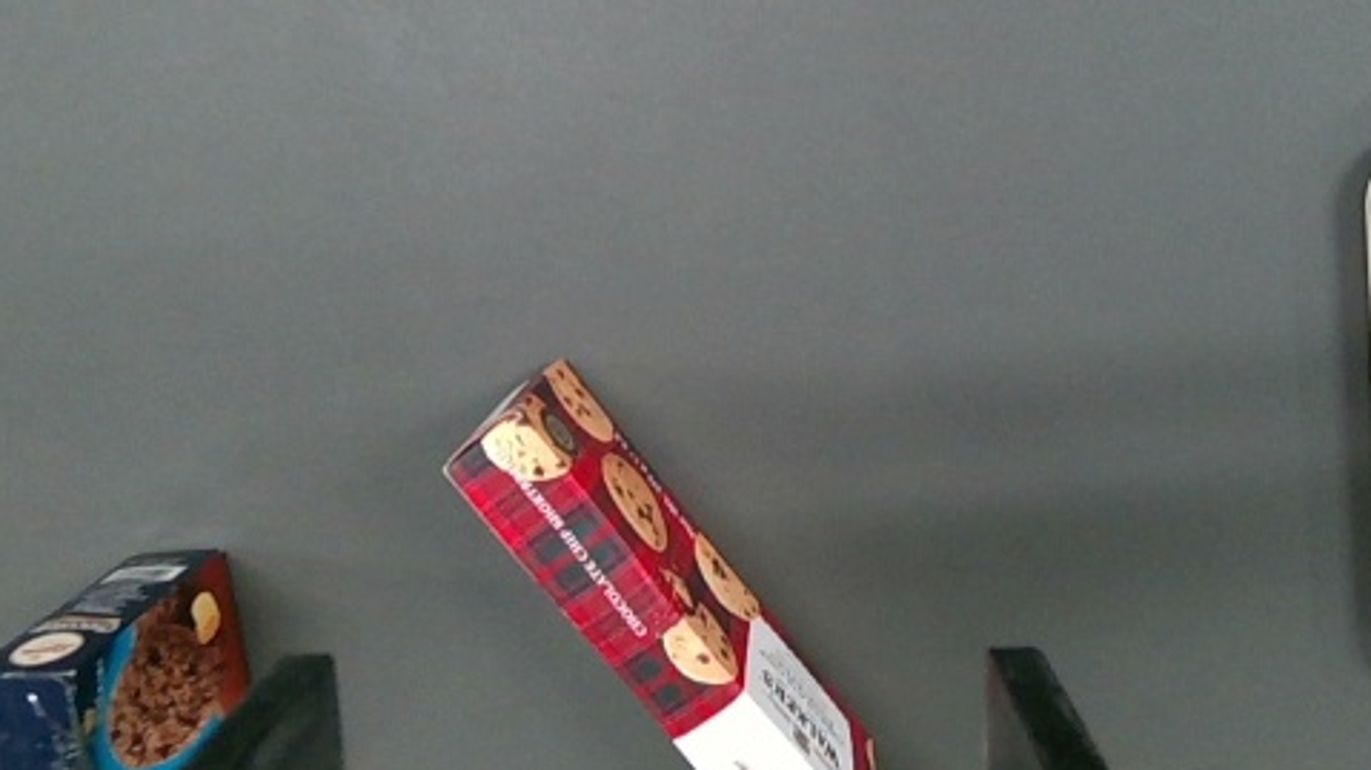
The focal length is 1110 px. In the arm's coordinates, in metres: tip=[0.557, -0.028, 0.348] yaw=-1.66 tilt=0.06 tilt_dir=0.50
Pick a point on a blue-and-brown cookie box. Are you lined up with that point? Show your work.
Blue-and-brown cookie box: pixel (113, 702)
Going straight down, the gripper lands at: (728, 324)
Offset right in the picture ≈ -0.243 m
Offset up in the picture ≈ -0.137 m
Picture right, in the arm's axes = (cos(yaw), sin(yaw)) = (cos(-1.66), sin(-1.66)) = (-0.089, -0.996)
Picture up, in the arm's axes = (-sin(yaw), cos(yaw)) = (0.996, -0.089)
Move = offset right · picture right + offset up · picture up = -0.243 · (-0.089, -0.996) + (-0.137) · (0.996, -0.089) = (-0.115, 0.254) m
Goal = tip + move = (0.557, -0.028) + (-0.115, 0.254) = (0.442, 0.226) m
Length of the move = √((-0.115)² + 0.254²) = 0.279 m
Lined up (within 0.02 m)? 0.279 ≥ 0.02, so no
